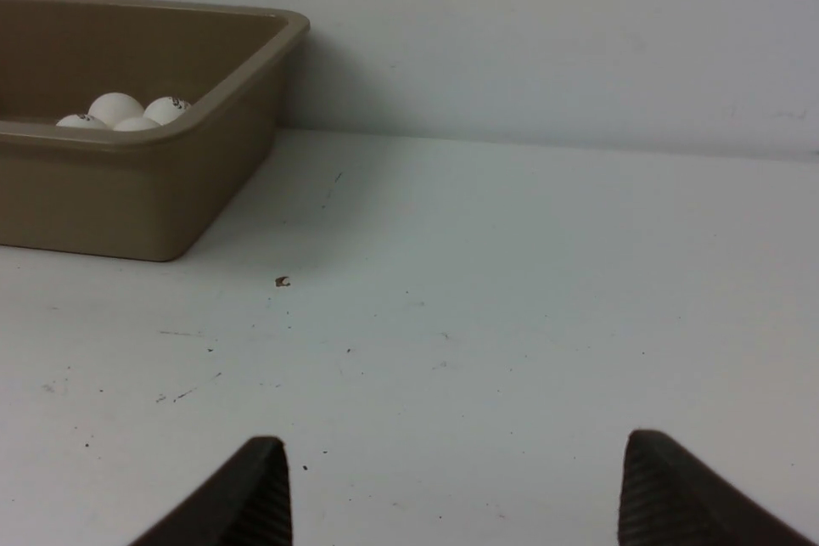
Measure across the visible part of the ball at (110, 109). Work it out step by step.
True size ≈ 3.0 cm
Opposite edges: (94, 116), (135, 100)
Size in pixels = √((135 − 94)² + (116 − 100)²) = 44 px
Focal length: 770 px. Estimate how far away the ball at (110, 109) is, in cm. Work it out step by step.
Distance = focal length × true size ÷ size in pixels = 770 × 3.0 ÷ 44 = 52.5 cm
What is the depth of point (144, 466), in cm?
31.9
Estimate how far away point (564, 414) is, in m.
0.34
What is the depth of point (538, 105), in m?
0.58
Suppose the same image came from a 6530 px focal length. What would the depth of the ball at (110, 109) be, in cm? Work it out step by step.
Distance = focal length × true size ÷ size in pixels = 6530 × 3.0 ÷ 44 = 445.2 cm
